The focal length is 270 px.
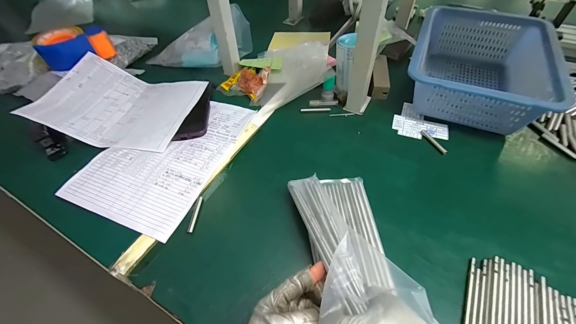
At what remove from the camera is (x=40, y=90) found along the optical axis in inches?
24.18

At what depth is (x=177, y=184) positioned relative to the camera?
1.415 feet

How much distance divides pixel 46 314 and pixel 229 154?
4.496 feet

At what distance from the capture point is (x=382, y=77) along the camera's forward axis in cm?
55.2

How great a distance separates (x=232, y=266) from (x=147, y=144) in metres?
0.281

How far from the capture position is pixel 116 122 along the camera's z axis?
557 mm

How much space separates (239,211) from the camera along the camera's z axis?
405mm

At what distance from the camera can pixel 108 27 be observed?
4.099ft

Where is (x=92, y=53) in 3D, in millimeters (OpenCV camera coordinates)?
(-450, -249, 618)

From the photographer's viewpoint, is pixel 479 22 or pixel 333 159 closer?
pixel 333 159

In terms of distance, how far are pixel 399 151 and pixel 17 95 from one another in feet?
2.875

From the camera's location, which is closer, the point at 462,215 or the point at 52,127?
the point at 462,215

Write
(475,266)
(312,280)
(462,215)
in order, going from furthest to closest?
1. (462,215)
2. (475,266)
3. (312,280)

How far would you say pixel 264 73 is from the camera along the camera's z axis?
1.898ft

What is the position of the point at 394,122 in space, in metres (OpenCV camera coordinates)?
(0.201, -0.074, 0.505)

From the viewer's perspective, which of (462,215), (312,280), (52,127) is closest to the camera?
(312,280)

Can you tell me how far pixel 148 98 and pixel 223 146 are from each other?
260 millimetres

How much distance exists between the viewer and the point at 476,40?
2.011ft

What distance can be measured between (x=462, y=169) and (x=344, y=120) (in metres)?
0.214

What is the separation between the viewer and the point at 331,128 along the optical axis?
0.510m

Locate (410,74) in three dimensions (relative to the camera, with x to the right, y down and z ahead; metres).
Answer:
(0.209, -0.148, 0.455)

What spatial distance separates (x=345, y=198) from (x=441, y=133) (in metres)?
0.240

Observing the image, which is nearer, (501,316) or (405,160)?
(501,316)
